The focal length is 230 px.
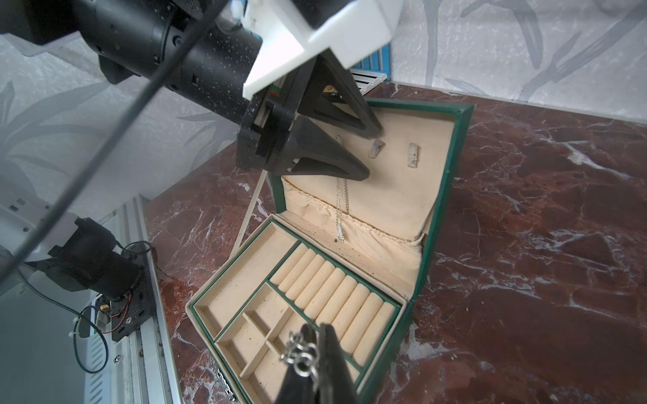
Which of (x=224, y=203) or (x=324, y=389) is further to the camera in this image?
(x=224, y=203)

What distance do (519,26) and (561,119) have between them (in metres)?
0.172

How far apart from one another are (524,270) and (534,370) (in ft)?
0.317

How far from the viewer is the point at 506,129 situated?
0.400m

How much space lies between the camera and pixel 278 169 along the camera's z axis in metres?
0.181

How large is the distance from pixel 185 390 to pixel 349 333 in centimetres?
24.0

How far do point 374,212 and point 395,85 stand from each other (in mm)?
498

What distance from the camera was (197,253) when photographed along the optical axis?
0.445 meters

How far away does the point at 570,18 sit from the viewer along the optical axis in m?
0.355

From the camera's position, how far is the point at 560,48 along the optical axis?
380mm

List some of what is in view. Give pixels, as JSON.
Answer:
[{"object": "jewelry chain", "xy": [301, 353]}, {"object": "thin necklace", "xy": [339, 209]}]

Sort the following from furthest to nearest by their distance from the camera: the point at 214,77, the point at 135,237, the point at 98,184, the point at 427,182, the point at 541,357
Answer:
the point at 98,184, the point at 135,237, the point at 541,357, the point at 427,182, the point at 214,77

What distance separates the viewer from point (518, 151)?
36.6 centimetres

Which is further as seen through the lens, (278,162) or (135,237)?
(135,237)

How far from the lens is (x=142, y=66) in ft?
0.479

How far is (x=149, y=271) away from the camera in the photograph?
450 mm

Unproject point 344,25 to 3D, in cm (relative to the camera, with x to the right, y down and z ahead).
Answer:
(1.1, -6.6, 9.0)

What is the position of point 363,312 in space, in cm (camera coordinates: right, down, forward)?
(4.9, 10.6, 23.8)
